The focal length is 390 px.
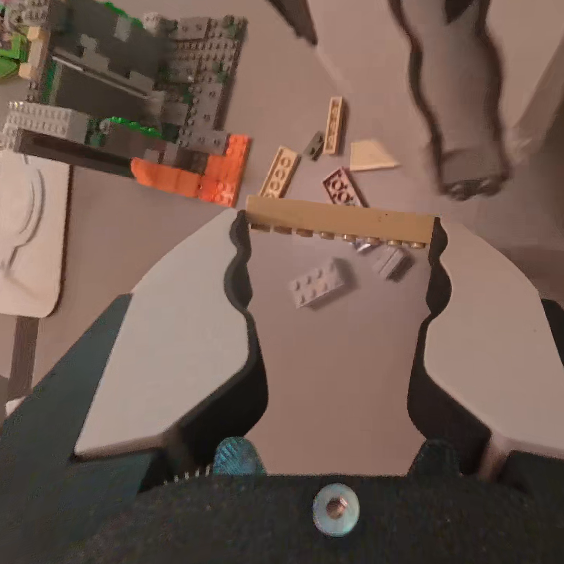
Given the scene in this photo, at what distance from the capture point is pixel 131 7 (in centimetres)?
34.7

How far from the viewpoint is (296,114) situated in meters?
0.231

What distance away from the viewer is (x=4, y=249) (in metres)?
0.473

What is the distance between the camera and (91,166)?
0.988 feet

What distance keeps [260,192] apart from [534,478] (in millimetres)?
215

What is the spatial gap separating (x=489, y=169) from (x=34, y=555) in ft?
0.374

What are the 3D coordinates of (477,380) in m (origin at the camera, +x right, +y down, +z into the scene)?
(0.036, 0.018, 0.068)

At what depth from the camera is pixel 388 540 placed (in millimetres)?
48

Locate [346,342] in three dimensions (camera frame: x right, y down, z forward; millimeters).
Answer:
(37, 31, 209)

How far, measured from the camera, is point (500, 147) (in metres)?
0.095

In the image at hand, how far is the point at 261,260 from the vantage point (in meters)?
0.247

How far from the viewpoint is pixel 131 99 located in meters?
0.304

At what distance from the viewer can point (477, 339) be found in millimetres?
75

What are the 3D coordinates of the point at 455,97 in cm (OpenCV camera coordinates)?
(8.5, -9.0, 16.8)
